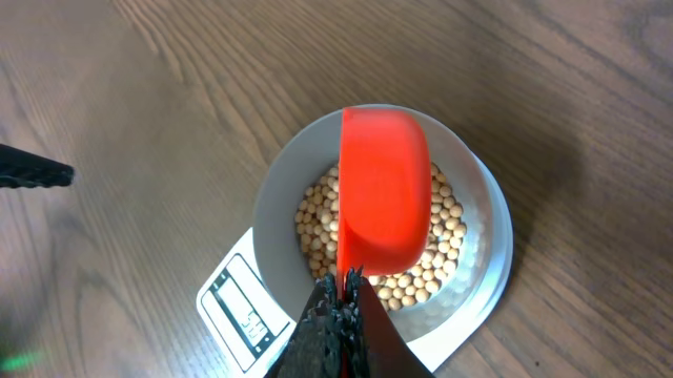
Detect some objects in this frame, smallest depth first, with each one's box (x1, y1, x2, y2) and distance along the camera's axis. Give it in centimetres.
- chickpea: [425, 280, 440, 293], 18.1 cm
- chickpea: [414, 288, 429, 302], 18.1 cm
- chickpea: [397, 274, 412, 289], 18.6 cm
- gray bowl: [253, 105, 493, 342], 19.2 cm
- white kitchen scale: [196, 159, 513, 378], 24.2 cm

